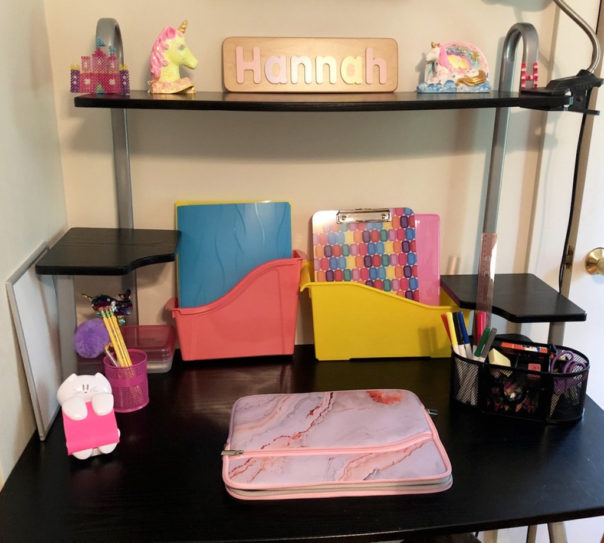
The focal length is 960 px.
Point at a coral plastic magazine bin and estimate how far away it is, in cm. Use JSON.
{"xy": [245, 315], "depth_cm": 180.7}
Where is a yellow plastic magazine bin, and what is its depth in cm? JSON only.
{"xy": [373, 322], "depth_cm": 182.6}
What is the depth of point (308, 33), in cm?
176.9
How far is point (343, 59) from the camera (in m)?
1.736
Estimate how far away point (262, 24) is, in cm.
175.6
